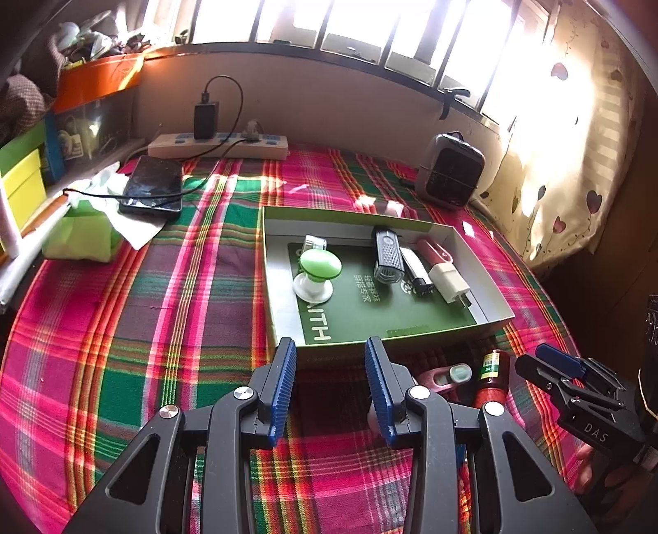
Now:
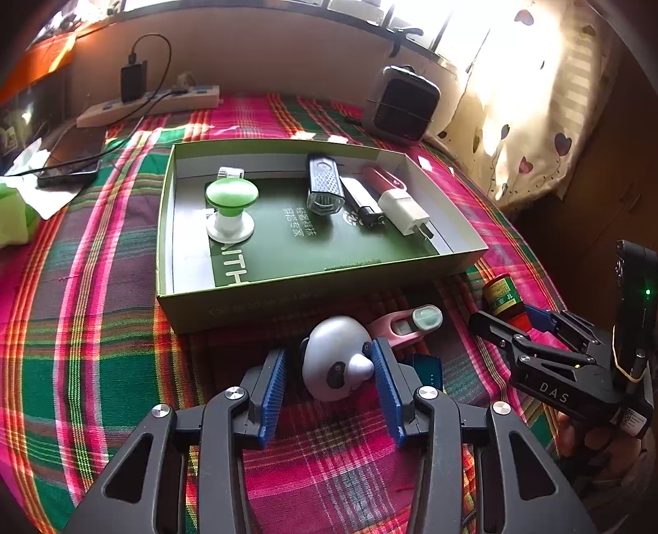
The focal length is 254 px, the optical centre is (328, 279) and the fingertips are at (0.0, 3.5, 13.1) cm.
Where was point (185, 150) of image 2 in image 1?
[272, 211]
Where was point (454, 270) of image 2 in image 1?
[485, 334]
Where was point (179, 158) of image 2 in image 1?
[266, 218]
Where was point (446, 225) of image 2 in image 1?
[482, 295]
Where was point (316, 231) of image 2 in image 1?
[380, 298]
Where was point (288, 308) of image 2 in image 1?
[360, 360]
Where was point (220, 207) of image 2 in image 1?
[313, 276]
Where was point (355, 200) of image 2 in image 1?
[410, 270]
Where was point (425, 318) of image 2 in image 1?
[458, 374]
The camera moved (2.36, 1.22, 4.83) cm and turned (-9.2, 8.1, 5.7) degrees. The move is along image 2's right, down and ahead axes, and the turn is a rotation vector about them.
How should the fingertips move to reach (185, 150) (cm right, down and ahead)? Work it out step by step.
Same point in image 1: (272, 211)
Lens distortion: too large to triangulate
Depth ≈ 16.3 cm
Right of the camera ≈ -11.6 cm
Down from the camera ≈ -10.5 cm
From the fingertips = (right, down, depth) - fingertips = (-11.6, -10.5, 16.3) - (0.0, 3.5, 13.1) = (-11.6, -14.0, 3.2) cm
Would the fingertips close on that exact spot? no
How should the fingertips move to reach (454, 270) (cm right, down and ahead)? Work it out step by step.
Same point in image 1: (485, 334)
Lens distortion: too large to triangulate
Depth ≈ 19.9 cm
Right of the camera ≈ 10.8 cm
Down from the camera ≈ -0.7 cm
From the fingertips = (right, down, depth) - fingertips = (10.8, -0.7, 19.9) - (0.0, 3.5, 13.1) = (10.8, -4.2, 6.8) cm
Would the fingertips close on that exact spot? no
